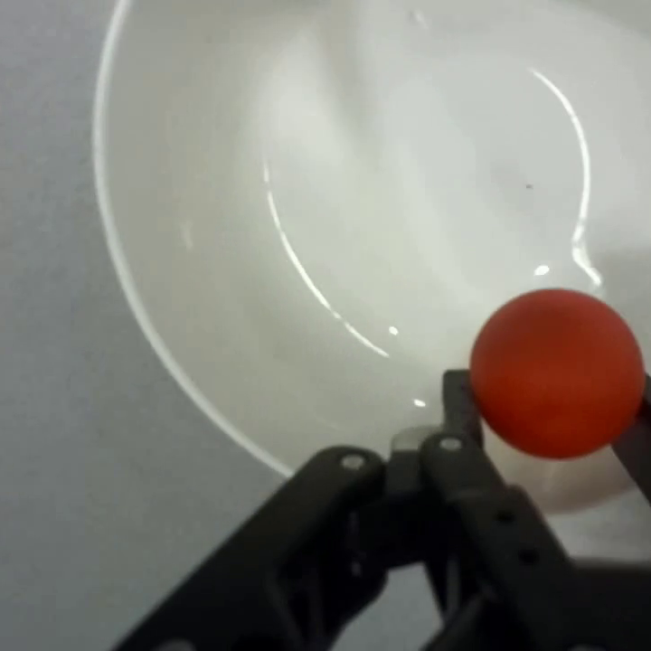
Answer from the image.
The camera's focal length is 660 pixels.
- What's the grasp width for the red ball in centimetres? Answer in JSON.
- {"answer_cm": 3.8}
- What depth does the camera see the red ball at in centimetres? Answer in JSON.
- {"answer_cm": 14.1}
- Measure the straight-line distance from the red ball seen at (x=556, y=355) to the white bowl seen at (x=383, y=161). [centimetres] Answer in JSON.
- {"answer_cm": 10.2}
